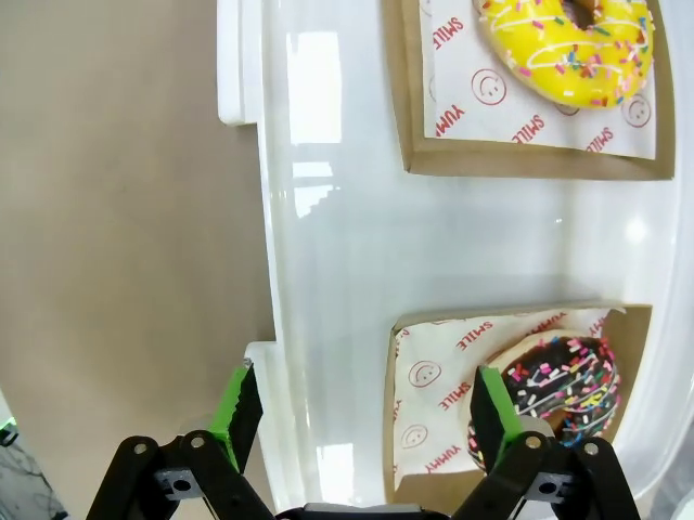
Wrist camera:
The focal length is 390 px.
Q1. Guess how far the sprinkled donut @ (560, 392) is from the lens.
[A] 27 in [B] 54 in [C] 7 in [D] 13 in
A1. C

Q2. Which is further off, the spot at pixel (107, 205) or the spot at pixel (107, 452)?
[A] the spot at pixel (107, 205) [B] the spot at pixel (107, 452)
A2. B

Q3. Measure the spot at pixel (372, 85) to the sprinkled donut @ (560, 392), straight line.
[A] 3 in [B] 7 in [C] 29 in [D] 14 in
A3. B

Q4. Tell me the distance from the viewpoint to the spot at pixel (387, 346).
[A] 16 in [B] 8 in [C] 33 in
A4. B

